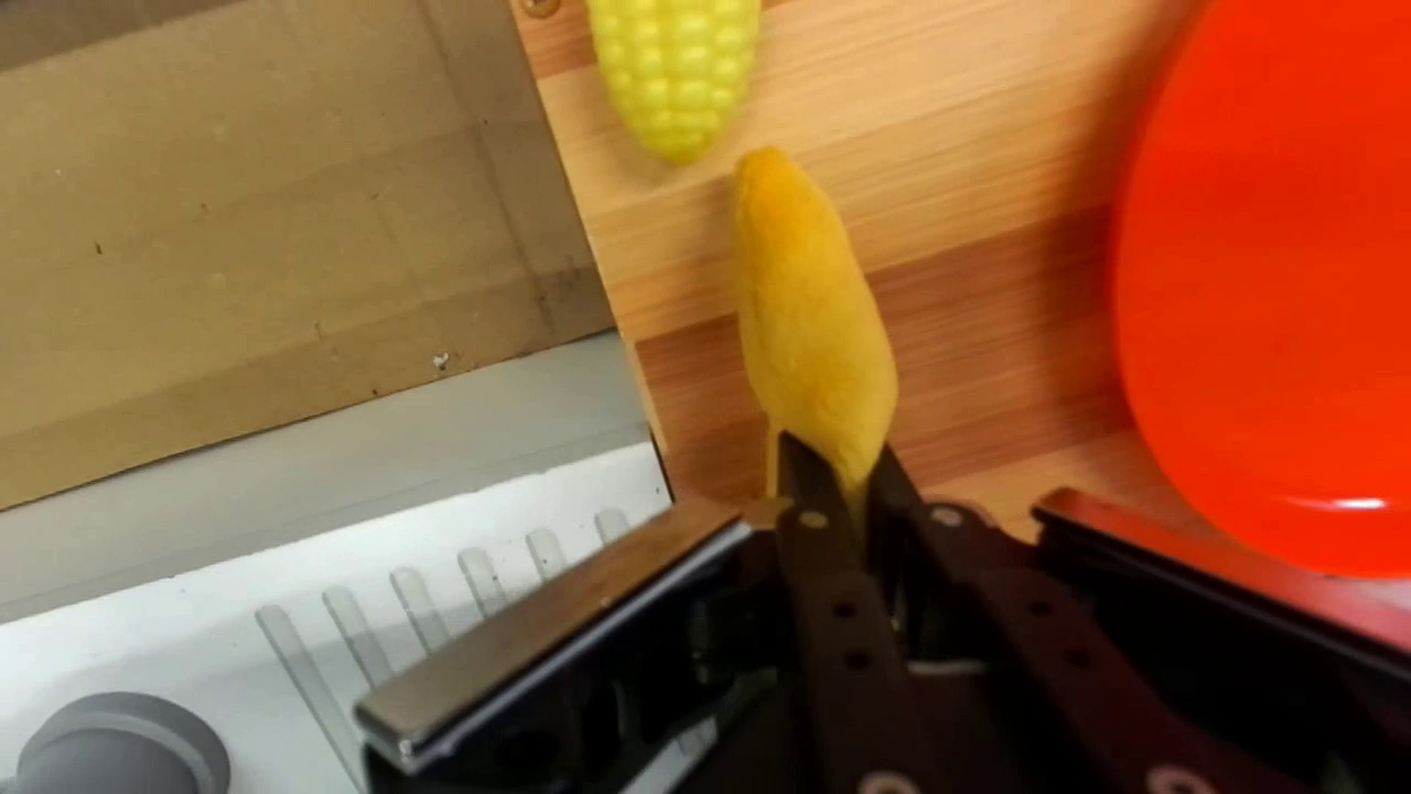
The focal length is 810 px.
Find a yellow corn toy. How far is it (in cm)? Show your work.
Pixel: (674, 45)
Edges: (606, 82), (746, 82)
Span in pixels = 746 - 606 = 140 px
Physical span ≈ 2.6 cm
Depth = focal length × physical span / span in pixels = 810 × 2.6 / 140 = 15.0 cm
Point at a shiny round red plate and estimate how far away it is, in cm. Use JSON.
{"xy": [1261, 271], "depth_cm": 19.0}
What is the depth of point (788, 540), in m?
0.123
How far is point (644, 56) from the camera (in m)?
0.144
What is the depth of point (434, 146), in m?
0.267
